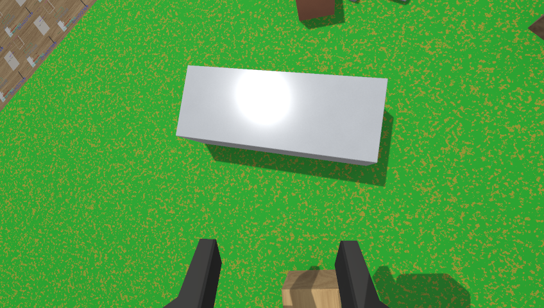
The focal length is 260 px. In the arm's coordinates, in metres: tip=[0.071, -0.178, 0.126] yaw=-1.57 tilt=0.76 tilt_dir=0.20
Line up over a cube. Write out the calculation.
Cube: at (311, 289)
Where the gripper would land, going straight down: (303, 211)
Error right in the image ≈ 0.009 m
Error up in the image ≈ -0.048 m
Image right, in the arm's axes = (cos(yaw), sin(yaw)) = (cos(-1.57), sin(-1.57)) = (0.001, -1.000)
Image up, in the arm's axes = (-sin(yaw), cos(yaw)) = (1.000, 0.001)
Move = error right × image right + error up × image up = 0.009 × (0.001, -1.000) + (-0.048) × (1.000, 0.001) = (-0.048, -0.009) m
Goal = tip + move = (0.071, -0.178) + (-0.048, -0.009) = (0.023, -0.187) m
Distance to move = √((-0.048)² + (-0.009)²) = 0.049 m
Lined up before moving (within 0.02 m)? 0.049 ≥ 0.02, so no
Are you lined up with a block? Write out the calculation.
Block: at (285, 112)
Where the gripper would land, going straight down: (303, 211)
Error right in the image ≈ -0.009 m
Error up in the image ≈ 0.076 m
Image right, in the arm's axes = (cos(yaw), sin(yaw)) = (cos(-1.57), sin(-1.57)) = (0.001, -1.000)
Image up, in the arm's axes = (-sin(yaw), cos(yaw)) = (1.000, 0.001)
Move = error right × image right + error up × image up = -0.009 × (0.001, -1.000) + 0.076 × (1.000, 0.001) = (0.076, 0.009) m
Goal = tip + move = (0.071, -0.178) + (0.076, 0.009) = (0.147, -0.169) m
Distance to move = √(0.076² + 0.009²) = 0.077 m
Lined up (within 0.02 m)? 0.077 ≥ 0.02, so no
